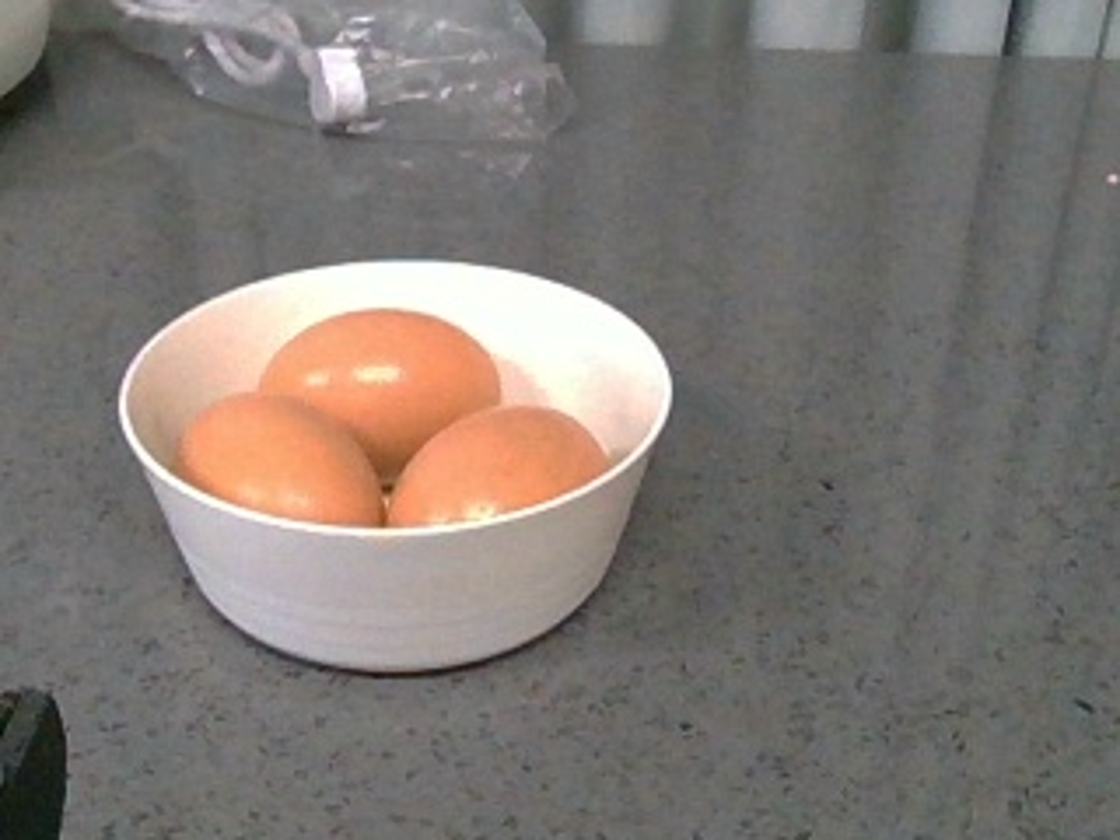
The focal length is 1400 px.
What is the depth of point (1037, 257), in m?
0.48
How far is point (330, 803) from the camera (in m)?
0.26
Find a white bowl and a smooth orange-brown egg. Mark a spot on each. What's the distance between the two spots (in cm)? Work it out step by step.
White bowl: at (362, 600), depth ≈ 27.1 cm
Smooth orange-brown egg: at (502, 460), depth ≈ 28.3 cm
Gap in the image plane ≈ 3.8 cm
Depth gap = 28.3 − 27.1 = 1.2 cm
Distance = √(gap in the image plane² + depth gap²) = √(3.8² + 1.2²) = 4.0 cm
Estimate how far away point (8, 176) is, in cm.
54.3
